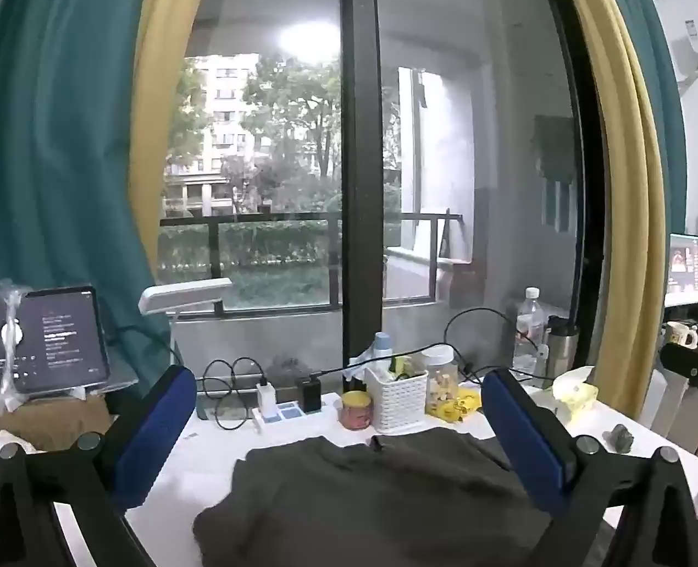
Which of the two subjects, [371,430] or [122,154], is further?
[371,430]

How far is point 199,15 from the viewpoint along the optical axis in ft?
1.678

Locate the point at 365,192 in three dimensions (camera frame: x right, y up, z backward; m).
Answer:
(0.032, 0.179, -0.650)

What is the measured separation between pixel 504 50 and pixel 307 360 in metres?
1.003

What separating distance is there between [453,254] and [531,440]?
73.3 cm

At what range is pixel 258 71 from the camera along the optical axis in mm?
587

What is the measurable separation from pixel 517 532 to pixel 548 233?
2.738 ft

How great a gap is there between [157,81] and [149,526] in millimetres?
653

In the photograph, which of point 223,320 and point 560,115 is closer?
point 223,320

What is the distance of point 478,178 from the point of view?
0.760 meters

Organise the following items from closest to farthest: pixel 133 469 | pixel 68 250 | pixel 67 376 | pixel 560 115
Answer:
pixel 133 469, pixel 67 376, pixel 68 250, pixel 560 115

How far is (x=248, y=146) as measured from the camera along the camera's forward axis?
615 mm

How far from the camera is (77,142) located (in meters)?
0.345

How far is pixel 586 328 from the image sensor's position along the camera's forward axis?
92.1cm

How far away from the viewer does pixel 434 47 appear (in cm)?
66.0

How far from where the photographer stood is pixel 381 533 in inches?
13.78

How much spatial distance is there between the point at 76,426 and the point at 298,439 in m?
0.399

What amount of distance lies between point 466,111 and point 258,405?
809mm

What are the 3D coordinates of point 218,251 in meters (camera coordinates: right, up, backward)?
(-0.258, 0.063, -0.633)

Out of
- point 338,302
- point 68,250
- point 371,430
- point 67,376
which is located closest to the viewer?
point 67,376

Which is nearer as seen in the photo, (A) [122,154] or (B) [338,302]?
(A) [122,154]

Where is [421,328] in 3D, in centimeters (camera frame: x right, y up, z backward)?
(16.8, -10.5, -77.3)

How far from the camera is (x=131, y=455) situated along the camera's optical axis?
0.204 ft
